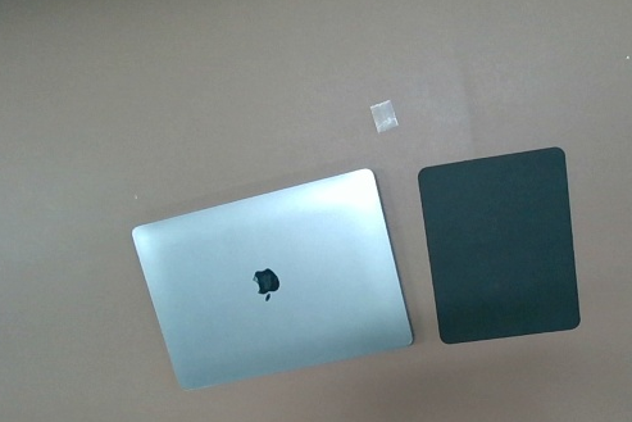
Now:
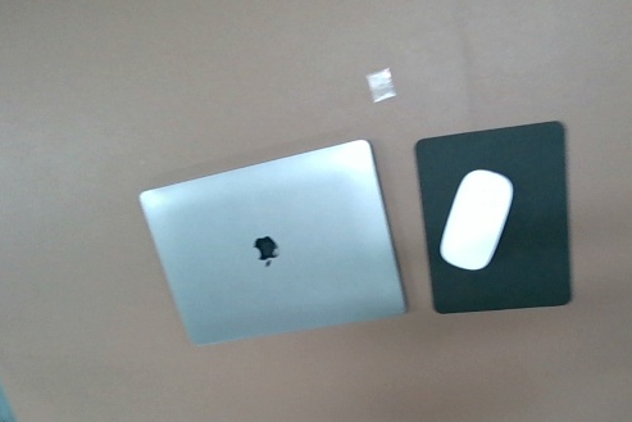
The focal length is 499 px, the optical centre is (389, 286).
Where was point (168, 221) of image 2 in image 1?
[162, 256]
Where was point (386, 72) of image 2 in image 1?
[389, 104]
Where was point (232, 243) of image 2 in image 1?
[230, 277]
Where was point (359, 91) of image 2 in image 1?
[362, 122]
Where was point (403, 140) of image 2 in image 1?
[406, 169]
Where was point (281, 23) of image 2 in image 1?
[285, 59]
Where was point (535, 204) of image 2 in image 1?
[539, 228]
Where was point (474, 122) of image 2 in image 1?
[477, 150]
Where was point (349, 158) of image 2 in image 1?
[353, 187]
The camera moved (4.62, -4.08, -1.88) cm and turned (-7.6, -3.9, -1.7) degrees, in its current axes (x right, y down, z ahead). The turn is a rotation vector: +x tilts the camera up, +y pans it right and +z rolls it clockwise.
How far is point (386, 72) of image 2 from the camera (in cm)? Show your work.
In image 1: (389, 104)
Lens distortion: small
With the camera's turn undone = (389, 104) rotated by (7.6, 3.9, 1.7) degrees = (431, 25)
Shift in y = 25 - 72 = -47 px
Pixels from centre = 25 - 286 = -261 px
Depth = (focal length × move down - pixels from centre × move ahead) / shift = (499 × (-4.08) - (-261) × (-1.88)) / (-47) = (-2035.92 - 490.68) / (-47) = -2526.6 / (-47) = 53.8 cm
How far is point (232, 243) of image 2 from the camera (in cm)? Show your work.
In image 1: (230, 277)
Lens distortion: small
With the camera's turn undone = (230, 277) rotated by (7.6, 3.9, 1.7) degrees = (266, 207)
Shift in y = 207 - 243 = -36 px
Pixels from centre = 207 - 286 = -79 px
Depth = (focal length × move down - pixels from centre × move ahead) / shift = (499 × (-4.08) - (-79) × (-1.88)) / (-36) = (-2035.92 - 148.52) / (-36) = -2184.44 / (-36) = 60.7 cm
